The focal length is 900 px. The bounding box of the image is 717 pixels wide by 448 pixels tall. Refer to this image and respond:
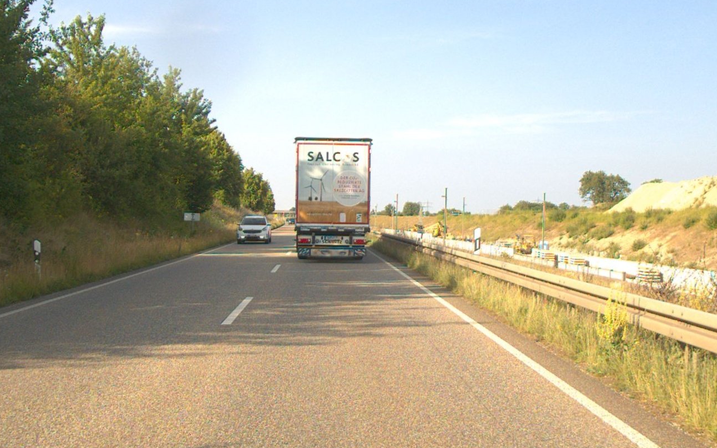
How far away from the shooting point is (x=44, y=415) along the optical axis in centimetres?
701

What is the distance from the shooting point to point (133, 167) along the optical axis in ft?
139

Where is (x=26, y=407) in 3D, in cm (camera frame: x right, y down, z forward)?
(-271, 143, 730)

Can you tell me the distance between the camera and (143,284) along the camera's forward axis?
21036 millimetres

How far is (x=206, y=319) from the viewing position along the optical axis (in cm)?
1372

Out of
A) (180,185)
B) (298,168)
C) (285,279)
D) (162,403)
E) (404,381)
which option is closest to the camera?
(162,403)

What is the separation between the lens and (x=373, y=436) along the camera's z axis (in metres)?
6.37

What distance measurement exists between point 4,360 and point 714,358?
23.7 ft

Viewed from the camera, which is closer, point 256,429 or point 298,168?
point 256,429

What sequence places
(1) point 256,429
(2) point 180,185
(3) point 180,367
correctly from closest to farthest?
(1) point 256,429, (3) point 180,367, (2) point 180,185

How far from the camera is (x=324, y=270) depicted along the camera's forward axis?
2653 centimetres

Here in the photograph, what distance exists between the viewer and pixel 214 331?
1217 centimetres

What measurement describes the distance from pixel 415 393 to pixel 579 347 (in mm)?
2750

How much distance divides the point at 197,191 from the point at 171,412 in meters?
61.9

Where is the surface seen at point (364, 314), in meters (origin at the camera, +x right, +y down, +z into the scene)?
(0.10, 1.40, 14.68)

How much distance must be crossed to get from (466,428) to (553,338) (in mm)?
4693

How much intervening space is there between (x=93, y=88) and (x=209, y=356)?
34.0 metres

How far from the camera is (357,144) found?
2980 cm

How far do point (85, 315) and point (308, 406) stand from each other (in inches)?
312

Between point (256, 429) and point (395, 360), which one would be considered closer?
point (256, 429)

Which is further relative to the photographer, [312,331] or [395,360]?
[312,331]

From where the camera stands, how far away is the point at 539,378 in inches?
349

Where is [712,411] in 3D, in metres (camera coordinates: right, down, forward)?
(2.66, 1.34, 6.79)
